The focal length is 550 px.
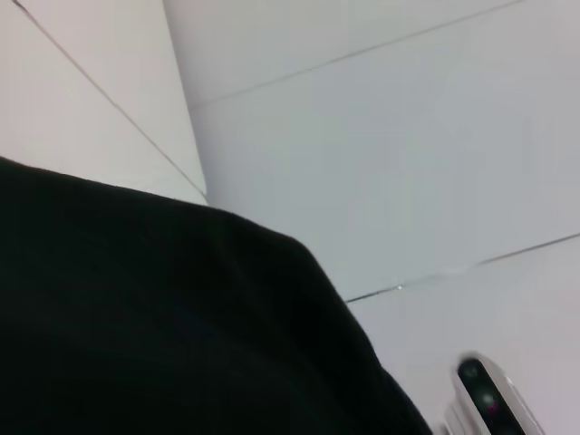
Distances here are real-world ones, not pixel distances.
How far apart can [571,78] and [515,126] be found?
109mm

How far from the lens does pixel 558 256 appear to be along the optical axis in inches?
29.95

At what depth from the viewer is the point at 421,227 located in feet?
2.603

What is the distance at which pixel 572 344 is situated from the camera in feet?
2.410

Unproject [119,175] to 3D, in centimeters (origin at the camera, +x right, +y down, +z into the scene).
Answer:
(-14.1, -3.9, 47.4)

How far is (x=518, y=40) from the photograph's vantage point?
32.60 inches

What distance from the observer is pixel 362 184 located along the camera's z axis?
817 millimetres

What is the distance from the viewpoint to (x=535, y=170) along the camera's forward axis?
79.0 centimetres

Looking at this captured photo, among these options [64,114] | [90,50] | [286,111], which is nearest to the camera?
[64,114]

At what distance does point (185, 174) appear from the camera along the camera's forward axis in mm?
709

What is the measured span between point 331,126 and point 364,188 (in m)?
0.109

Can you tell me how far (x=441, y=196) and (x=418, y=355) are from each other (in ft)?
0.749

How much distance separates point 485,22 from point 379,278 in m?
0.420

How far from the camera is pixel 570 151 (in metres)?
0.789

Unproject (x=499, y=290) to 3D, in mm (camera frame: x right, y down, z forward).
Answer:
(296, 95, 761)

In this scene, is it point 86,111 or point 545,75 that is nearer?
point 86,111

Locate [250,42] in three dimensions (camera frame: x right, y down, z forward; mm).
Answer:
(-52, -284, 879)

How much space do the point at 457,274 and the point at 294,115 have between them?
336 mm

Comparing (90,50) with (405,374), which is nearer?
(90,50)

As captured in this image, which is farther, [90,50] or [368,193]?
[368,193]

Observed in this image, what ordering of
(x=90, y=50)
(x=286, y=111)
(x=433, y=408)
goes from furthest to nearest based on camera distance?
(x=286, y=111)
(x=433, y=408)
(x=90, y=50)

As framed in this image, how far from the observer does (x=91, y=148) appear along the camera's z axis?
42.9cm

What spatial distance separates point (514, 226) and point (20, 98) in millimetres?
657
